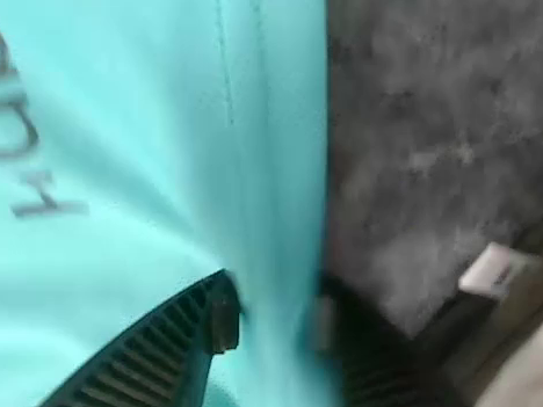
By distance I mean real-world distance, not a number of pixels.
line length the spot at pixel 330,37 to the spot at pixel 153,9	34 millimeters.
lens-to-spot at pixel 153,9 distance	96 millimeters.
more distant: the spot at pixel 542,351 or the spot at pixel 250,329	The spot at pixel 250,329.
the spot at pixel 476,131 range from camera	111 millimeters.
